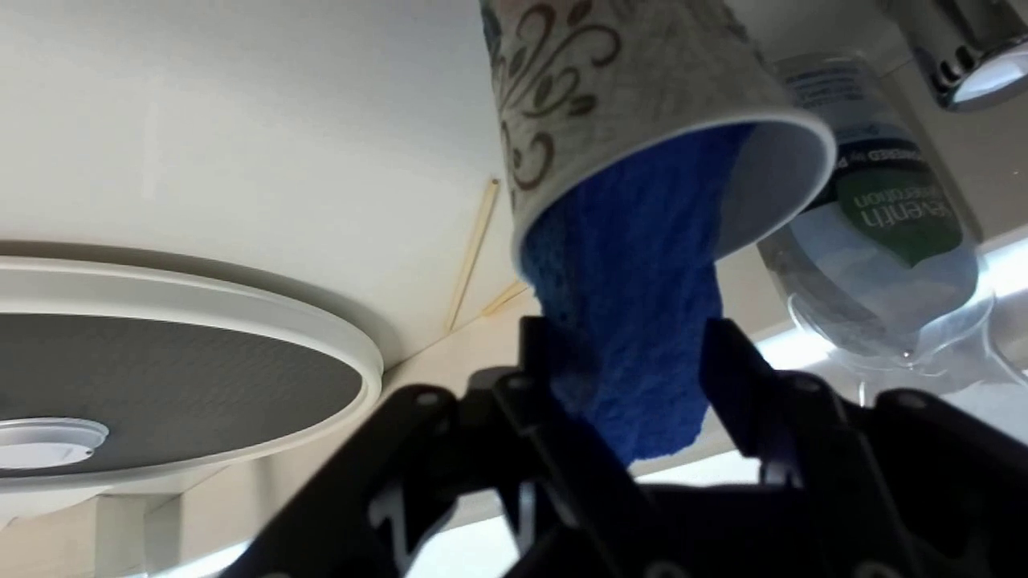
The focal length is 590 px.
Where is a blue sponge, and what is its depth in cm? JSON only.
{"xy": [619, 243], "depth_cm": 15.0}
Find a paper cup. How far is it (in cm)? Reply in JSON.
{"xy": [626, 73], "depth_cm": 12.8}
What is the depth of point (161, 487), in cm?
86.9
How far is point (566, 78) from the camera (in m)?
0.134
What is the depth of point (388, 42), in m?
0.229
